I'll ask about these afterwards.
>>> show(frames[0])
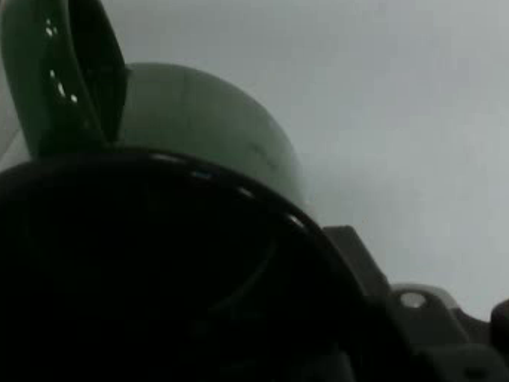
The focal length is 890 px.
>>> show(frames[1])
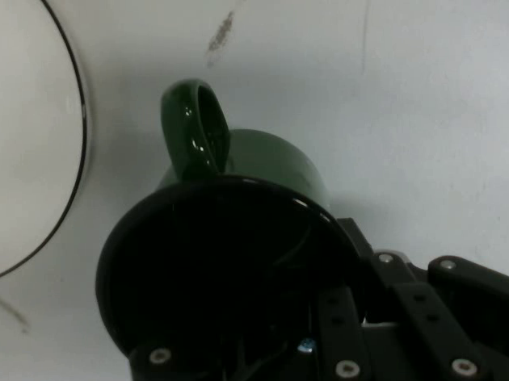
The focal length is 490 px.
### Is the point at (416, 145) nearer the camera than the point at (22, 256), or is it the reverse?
point at (416, 145)

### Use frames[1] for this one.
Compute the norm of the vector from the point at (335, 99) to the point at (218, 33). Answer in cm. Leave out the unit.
6.5

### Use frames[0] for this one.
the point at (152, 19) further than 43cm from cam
No.

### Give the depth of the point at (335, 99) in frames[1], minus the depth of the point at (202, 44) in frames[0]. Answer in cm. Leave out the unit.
-7.6

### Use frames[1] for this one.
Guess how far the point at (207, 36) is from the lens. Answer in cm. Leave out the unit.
23.9

